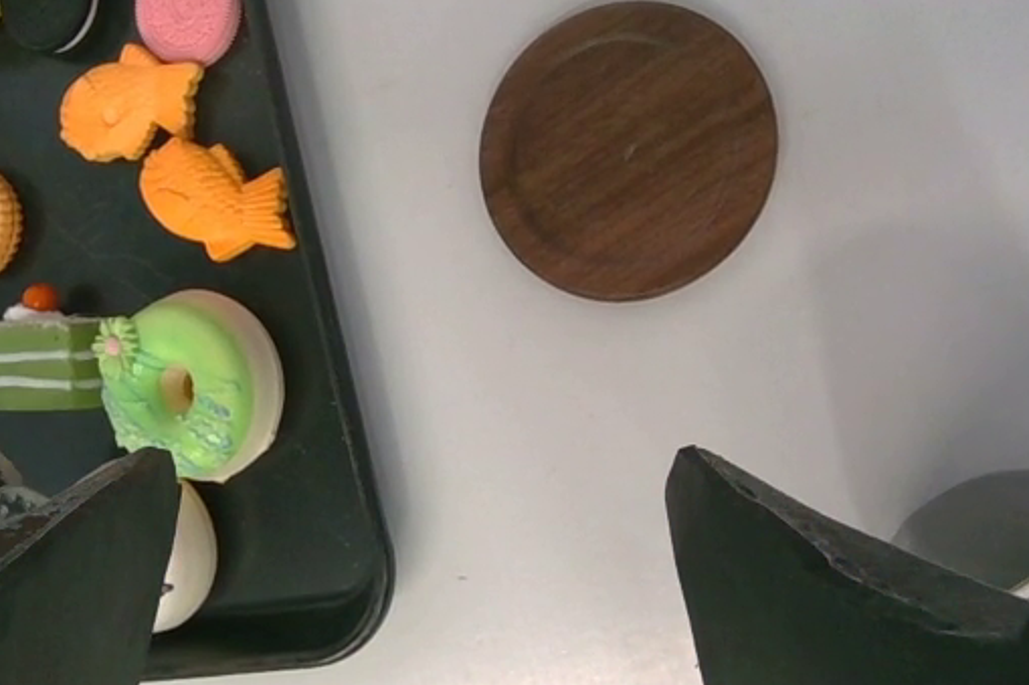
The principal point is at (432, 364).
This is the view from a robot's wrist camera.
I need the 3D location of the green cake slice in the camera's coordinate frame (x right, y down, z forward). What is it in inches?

(-6.0, -0.1, 12.9)

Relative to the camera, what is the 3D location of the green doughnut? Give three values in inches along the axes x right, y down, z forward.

(-3.3, 0.0, 11.7)

